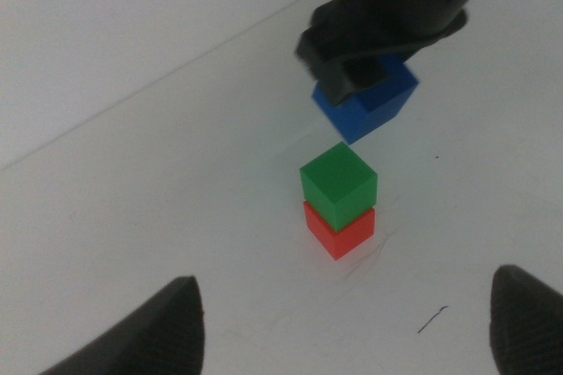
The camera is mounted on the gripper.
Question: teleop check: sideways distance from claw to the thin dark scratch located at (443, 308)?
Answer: right by 9.9 centimetres

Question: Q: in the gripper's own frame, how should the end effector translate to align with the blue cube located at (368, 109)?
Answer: right by 1.8 centimetres; up by 0.5 centimetres

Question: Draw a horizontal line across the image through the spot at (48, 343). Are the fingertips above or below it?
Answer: above

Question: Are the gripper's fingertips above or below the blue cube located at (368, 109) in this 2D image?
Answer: below

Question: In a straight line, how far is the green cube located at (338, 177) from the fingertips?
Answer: 28.7 centimetres

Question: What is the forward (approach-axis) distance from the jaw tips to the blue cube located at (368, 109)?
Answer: 19.8 centimetres

